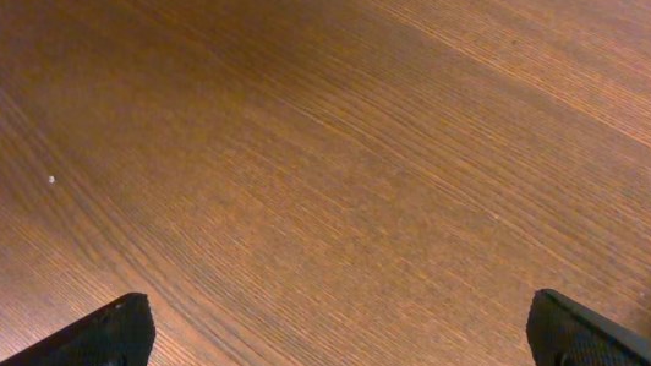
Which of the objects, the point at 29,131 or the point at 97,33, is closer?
the point at 29,131

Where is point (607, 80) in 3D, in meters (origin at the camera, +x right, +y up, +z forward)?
(0.207, 0.076, 0.278)

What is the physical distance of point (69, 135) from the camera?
31.9cm

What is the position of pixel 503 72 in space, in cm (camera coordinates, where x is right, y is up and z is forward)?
(13.4, 8.3, 29.0)

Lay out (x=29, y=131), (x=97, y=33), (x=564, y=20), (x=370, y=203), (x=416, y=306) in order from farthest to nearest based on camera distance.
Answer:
(x=97, y=33) > (x=29, y=131) > (x=564, y=20) > (x=370, y=203) > (x=416, y=306)

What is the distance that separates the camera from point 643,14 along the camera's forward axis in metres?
0.290

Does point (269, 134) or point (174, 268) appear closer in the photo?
point (174, 268)

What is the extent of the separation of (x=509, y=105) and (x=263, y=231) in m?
0.198

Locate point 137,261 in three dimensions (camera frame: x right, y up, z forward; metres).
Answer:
(-0.129, -0.054, 0.281)

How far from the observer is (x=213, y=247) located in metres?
0.277

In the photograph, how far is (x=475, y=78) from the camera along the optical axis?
0.291 m

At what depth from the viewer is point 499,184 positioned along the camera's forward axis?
0.872ft

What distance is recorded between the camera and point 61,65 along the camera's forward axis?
13.40 inches

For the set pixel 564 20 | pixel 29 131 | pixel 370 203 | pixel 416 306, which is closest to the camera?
pixel 416 306

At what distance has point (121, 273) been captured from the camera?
28.0 centimetres

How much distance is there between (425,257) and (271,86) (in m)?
0.172

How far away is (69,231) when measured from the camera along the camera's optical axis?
294mm

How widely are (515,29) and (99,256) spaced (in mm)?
351

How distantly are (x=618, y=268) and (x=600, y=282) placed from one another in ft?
0.049

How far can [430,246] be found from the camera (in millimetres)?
260

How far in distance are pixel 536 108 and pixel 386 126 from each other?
4.32 inches

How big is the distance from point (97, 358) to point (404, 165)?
22.8 centimetres
